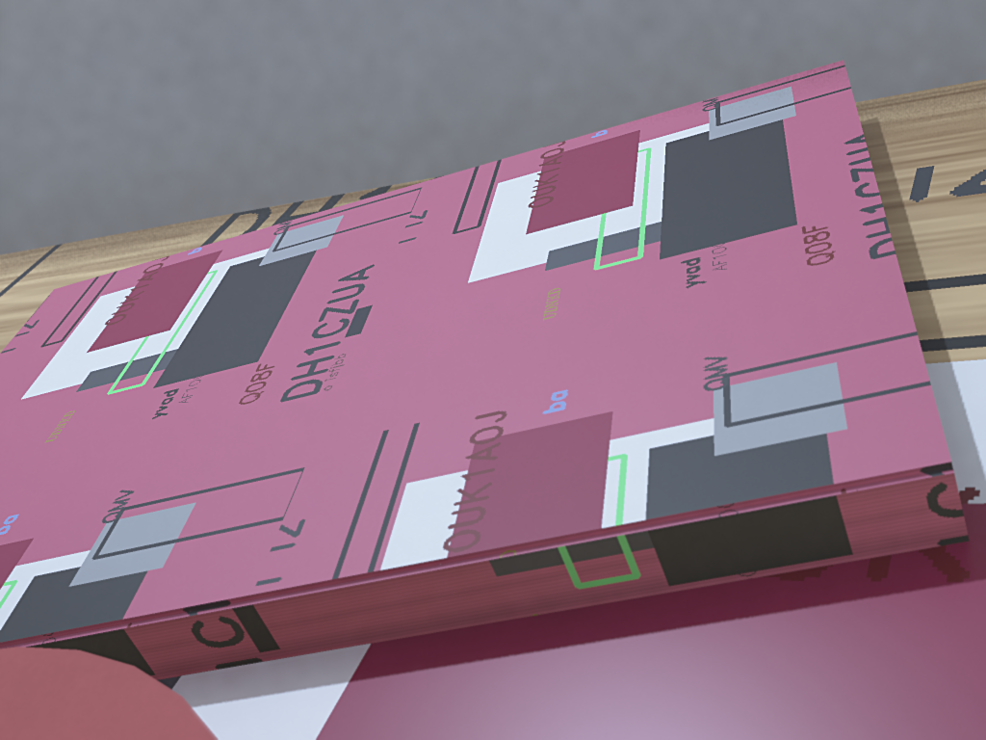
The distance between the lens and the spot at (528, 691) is 0.17 m.
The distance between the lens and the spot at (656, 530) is 0.17 m.
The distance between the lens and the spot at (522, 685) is 0.17 m.
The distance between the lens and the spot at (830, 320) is 0.19 m.
